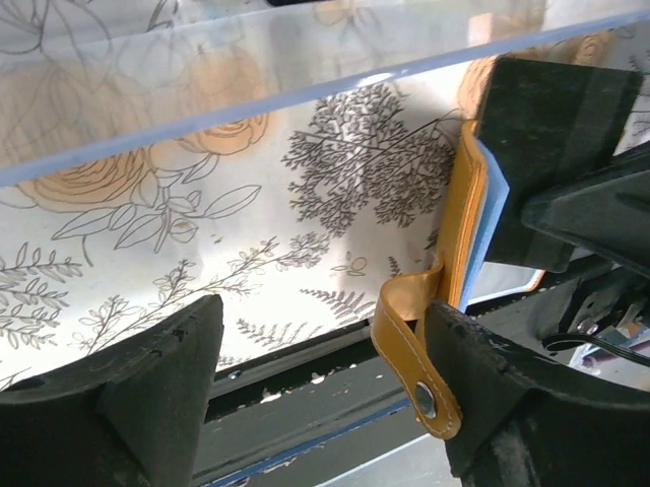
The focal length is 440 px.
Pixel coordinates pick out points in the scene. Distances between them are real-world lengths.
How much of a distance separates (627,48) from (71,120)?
214mm

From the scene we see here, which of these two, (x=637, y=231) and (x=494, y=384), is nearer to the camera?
(x=494, y=384)

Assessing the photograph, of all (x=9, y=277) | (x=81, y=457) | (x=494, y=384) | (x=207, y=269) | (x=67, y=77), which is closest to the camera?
(x=81, y=457)

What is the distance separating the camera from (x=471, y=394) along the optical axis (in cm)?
9.8

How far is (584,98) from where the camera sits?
0.524 feet

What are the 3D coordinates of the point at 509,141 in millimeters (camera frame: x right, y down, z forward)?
(72, -40, 171)

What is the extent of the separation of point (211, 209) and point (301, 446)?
177 mm

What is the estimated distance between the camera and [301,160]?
0.489 ft

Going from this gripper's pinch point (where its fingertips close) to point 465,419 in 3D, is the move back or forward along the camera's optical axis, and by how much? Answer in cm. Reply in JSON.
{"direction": "back", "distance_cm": 4.6}

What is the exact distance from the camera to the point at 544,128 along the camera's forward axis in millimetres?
167

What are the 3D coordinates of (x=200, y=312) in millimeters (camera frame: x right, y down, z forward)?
(-35, 19, 121)

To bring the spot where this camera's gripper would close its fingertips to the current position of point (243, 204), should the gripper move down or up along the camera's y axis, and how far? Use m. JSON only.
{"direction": "up", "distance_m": 0.034}

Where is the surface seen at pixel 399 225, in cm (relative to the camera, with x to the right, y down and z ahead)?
(3.2, -0.8, 18.9)

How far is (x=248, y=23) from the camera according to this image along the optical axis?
0.386ft

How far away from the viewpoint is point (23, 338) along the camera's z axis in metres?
0.143

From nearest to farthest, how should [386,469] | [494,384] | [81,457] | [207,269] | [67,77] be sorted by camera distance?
1. [81,457]
2. [494,384]
3. [67,77]
4. [207,269]
5. [386,469]

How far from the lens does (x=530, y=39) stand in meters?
0.160

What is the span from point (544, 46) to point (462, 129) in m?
0.044

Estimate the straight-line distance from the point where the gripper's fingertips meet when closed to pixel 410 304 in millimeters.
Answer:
41

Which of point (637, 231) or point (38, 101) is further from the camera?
point (637, 231)

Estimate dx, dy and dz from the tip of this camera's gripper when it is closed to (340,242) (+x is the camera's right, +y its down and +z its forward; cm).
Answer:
(0.8, -2.1, 3.0)

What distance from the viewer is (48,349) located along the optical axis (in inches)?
5.88

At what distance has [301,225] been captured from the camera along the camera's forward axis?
0.543 ft

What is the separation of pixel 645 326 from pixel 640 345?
55 millimetres

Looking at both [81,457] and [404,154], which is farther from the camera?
[404,154]

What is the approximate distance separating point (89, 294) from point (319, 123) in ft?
0.311

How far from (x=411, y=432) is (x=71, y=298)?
10.11 inches
